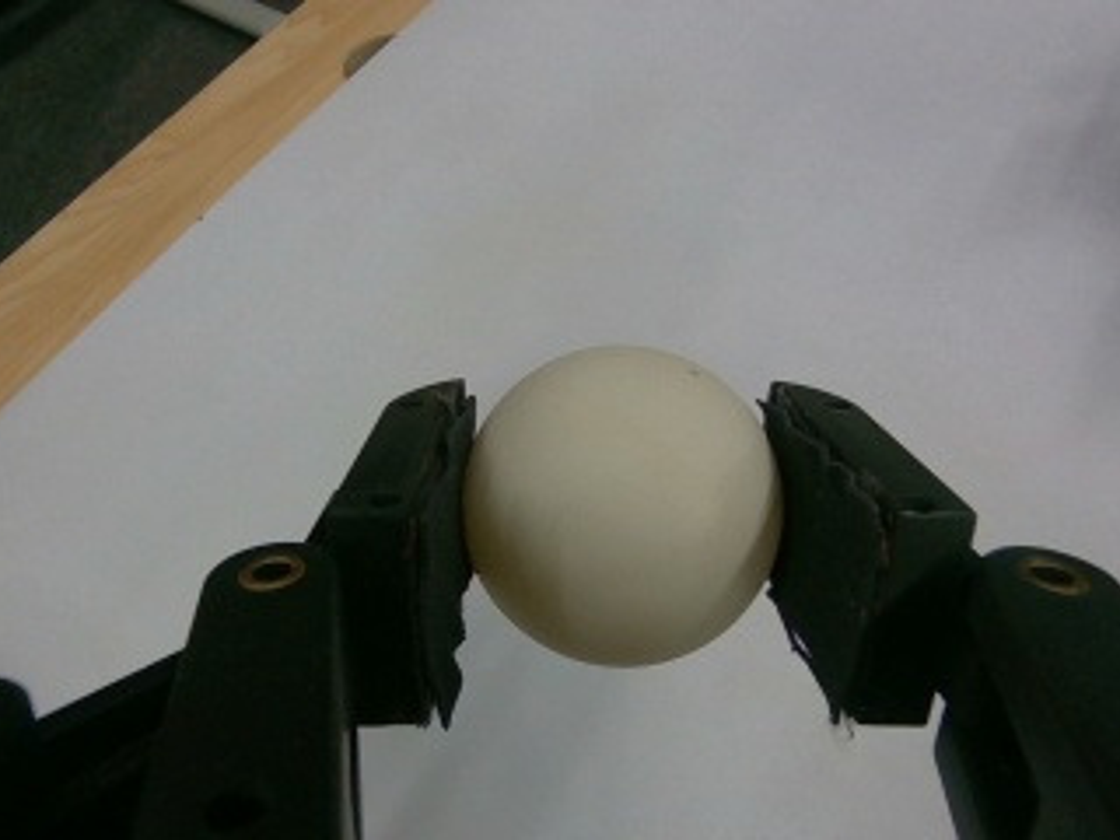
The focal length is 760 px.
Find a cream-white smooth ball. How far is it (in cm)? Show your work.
Position in the image: (621, 481)
Endpoints: (467, 505), (778, 505)
Size in the image = 778 − 467 = 311 px
Real size ≈ 3.8 cm
Depth = focal length × real size ÷ size in the image = 760 × 3.8 ÷ 311 = 9.3 cm
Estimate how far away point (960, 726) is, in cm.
7.0
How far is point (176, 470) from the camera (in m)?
0.29
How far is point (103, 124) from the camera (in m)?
1.41
